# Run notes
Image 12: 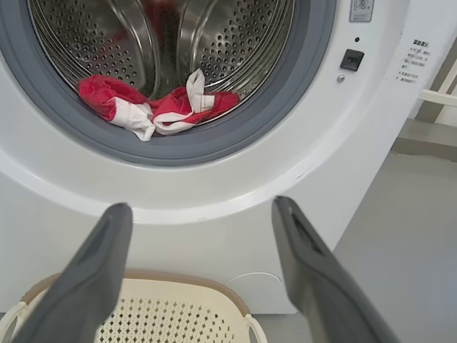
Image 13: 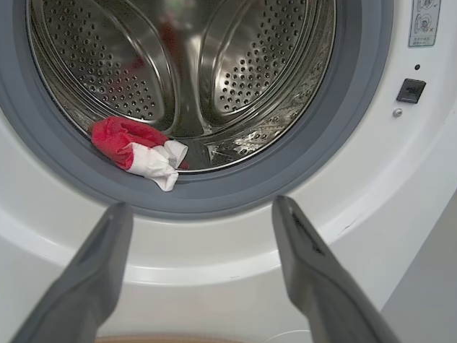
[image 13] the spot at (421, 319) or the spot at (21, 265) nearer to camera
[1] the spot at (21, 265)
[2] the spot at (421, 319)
1
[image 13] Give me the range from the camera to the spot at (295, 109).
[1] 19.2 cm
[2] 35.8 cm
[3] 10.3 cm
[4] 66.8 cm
2
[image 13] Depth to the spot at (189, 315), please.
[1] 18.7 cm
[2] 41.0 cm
2
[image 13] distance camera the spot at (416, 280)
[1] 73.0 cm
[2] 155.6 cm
1
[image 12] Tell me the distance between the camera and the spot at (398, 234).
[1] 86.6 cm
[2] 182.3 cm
1
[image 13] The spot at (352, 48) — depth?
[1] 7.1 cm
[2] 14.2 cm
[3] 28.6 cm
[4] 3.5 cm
3
